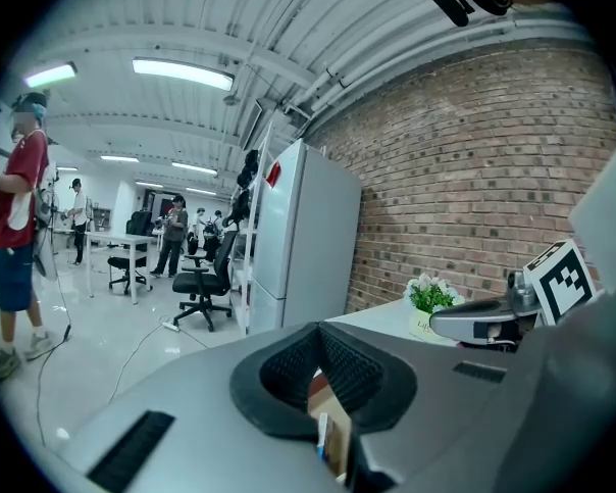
Please report the distance between the lens and the surface at (416, 184). [meters] Number only.

0.760

Report the depth value at the surface at (360, 238). [meters] Number only.

1.086

which one is more distant the surface at (438, 218) or the surface at (204, 156)

surface at (204, 156)

Which is nearer to us in this shot, the surface at (247, 317) or the surface at (209, 310)?

surface at (247, 317)

Find the depth of the surface at (252, 236). [meters] Number only.

1.278

